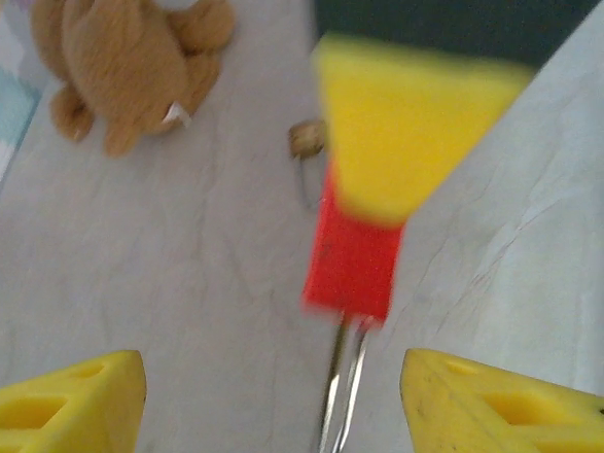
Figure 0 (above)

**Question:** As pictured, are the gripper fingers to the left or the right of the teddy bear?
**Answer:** Right

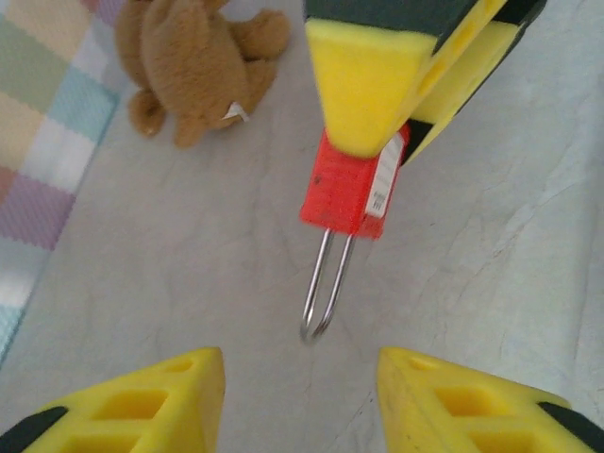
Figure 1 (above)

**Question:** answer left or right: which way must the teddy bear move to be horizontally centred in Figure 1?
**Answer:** Right

